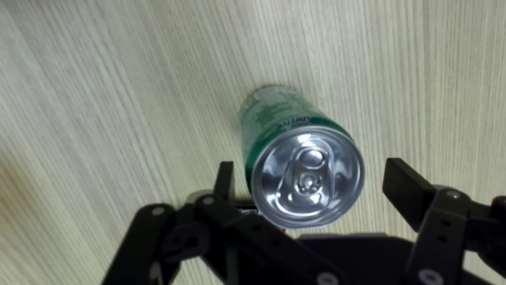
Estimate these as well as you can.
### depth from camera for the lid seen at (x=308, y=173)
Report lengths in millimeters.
135

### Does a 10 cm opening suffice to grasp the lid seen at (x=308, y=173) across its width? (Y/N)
Y.

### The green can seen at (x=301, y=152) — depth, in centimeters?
13.2

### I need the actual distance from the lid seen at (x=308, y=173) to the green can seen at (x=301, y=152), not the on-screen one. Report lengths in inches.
0.4

